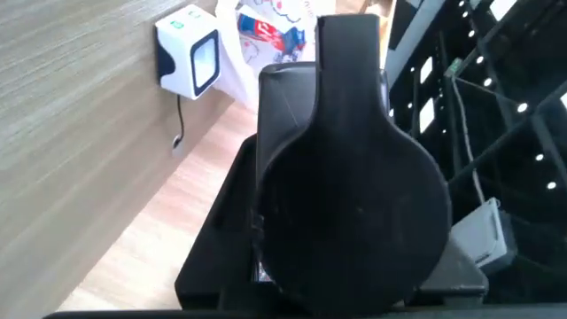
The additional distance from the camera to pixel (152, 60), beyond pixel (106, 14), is 11.9 centimetres.
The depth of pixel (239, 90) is 63.0 centimetres.
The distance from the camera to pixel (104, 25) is 34.1 centimetres.
